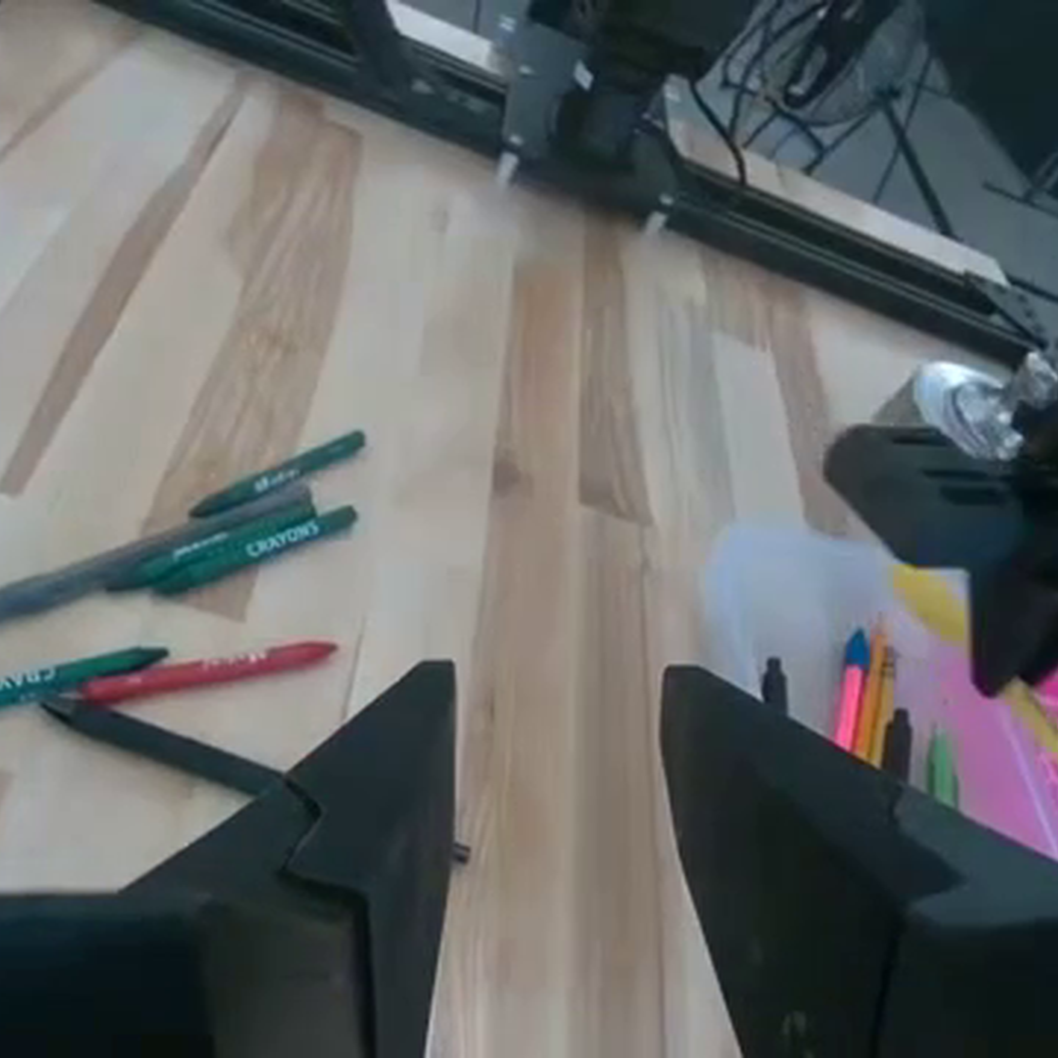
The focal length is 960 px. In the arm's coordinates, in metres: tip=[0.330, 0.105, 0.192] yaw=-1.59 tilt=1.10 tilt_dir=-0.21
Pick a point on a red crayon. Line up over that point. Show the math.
Red crayon: pixel (192, 674)
Where the gripper would land: below the picture
Error right in the picture ≈ -0.034 m
Error up in the picture ≈ 0.114 m
Picture right, in the arm's axes = (cos(yaw), sin(yaw)) = (cos(-1.59), sin(-1.59)) = (-0.019, -1.000)
Picture up, in the arm's axes = (-sin(yaw), cos(yaw)) = (1.000, -0.019)
Move = error right × picture right + error up × picture up = -0.034 × (-0.019, -1.000) + 0.114 × (1.000, -0.019) = (0.115, 0.032) m
Goal = tip + move = (0.330, 0.105) + (0.115, 0.032) = (0.445, 0.137) m
Distance to move = √(0.115² + 0.032²) = 0.119 m
Lined up to begin with (within 0.02 m)? 0.119 ≥ 0.02, so no
